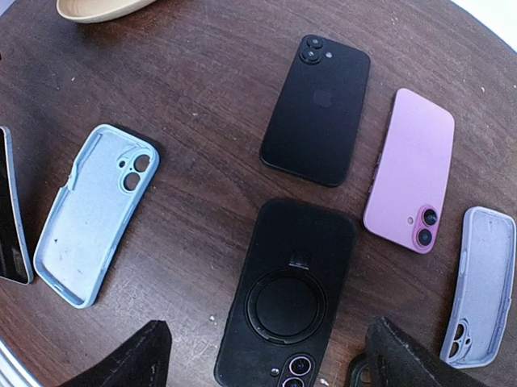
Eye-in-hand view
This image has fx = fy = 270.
(1) Is the black phone at 317,109 under 170 mm wide? Answer yes or no.
Solution: Yes
(2) one word, left or right: which side of the black phone at 317,109 is the pink phone at 409,169 on in the picture?
Solution: Right
(3) Would moving the pale grey case at 481,282 left or right bring it to the horizontal centre of the image?
Solution: Left
